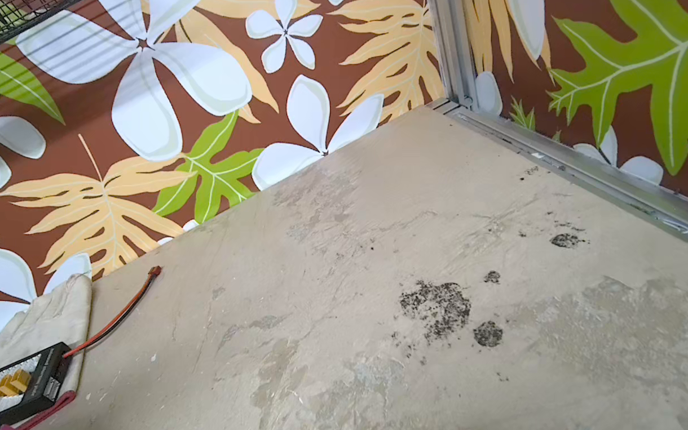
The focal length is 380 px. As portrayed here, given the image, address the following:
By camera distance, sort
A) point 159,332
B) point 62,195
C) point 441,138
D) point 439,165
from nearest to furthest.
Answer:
point 159,332 < point 439,165 < point 441,138 < point 62,195

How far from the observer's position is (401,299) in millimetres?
302

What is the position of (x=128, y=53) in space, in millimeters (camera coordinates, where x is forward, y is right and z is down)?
(480, -268, -186)

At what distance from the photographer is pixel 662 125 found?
1.100 ft

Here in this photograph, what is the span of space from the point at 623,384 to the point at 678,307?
0.06 meters

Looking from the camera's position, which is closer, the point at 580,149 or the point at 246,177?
the point at 580,149

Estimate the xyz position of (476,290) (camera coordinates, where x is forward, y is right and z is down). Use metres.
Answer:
(0.283, 0.097, 0.053)

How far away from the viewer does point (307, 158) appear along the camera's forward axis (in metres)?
0.60

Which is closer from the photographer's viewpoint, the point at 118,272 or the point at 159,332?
the point at 159,332

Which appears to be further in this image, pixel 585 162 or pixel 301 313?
pixel 585 162

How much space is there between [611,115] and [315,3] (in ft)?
1.19

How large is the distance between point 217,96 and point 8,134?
265mm

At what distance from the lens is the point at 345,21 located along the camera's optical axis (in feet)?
1.76

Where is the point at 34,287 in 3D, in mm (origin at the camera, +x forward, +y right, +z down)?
(562, -480, 106)

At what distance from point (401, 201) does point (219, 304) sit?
0.707 feet

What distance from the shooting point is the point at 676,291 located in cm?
23.1

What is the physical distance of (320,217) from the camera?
1.452ft

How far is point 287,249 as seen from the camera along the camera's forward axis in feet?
1.36

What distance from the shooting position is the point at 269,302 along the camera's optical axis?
14.09 inches

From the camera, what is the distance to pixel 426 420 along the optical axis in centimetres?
22.2

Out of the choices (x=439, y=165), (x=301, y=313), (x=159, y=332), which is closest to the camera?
(x=301, y=313)

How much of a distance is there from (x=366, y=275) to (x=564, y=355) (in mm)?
161

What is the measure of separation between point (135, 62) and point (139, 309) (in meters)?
0.29
